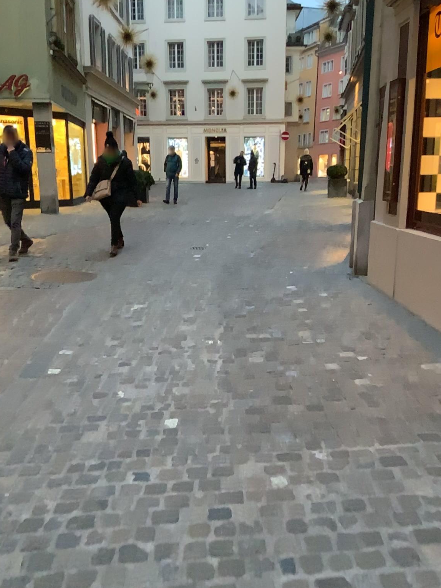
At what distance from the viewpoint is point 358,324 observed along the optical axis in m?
4.58

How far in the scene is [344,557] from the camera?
194 cm

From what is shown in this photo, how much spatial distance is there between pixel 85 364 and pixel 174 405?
0.95m

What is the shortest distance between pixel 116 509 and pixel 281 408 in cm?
116

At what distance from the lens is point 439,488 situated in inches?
90.8

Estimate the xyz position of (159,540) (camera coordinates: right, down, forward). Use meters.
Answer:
(-0.21, 0.84, 2.06)

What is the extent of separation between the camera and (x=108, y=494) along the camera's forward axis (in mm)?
2369

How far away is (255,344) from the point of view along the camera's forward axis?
4234mm

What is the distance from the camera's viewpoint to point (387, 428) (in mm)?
2869

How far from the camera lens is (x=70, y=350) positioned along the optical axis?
4.25 m

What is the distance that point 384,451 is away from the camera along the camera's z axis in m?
2.64

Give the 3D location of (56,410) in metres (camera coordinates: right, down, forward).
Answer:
(-0.87, 0.62, 3.21)

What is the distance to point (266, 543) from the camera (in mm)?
2025

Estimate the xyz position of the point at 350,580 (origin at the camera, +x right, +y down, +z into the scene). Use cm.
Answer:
(40, 88, 183)

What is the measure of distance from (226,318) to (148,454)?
7.49ft

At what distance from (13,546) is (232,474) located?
0.88 m
